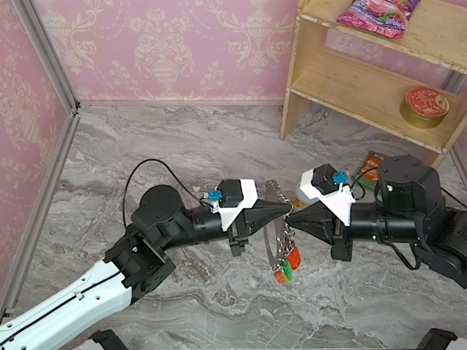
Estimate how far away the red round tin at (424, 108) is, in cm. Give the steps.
Actual size ≈ 10.3 cm
Endpoints: (417, 128), (430, 88)
Size in the image = √((430 - 417)² + (128 - 88)²) = 42 px
Focal length ≈ 380 px
Depth = focal length × actual size / size in the image = 380 × 10.3 / 42 = 93.2 cm
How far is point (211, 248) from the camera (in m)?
0.921
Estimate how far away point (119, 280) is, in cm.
51.6
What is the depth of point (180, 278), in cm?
87.8
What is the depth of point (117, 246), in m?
0.557
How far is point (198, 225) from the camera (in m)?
0.570
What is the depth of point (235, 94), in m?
1.254
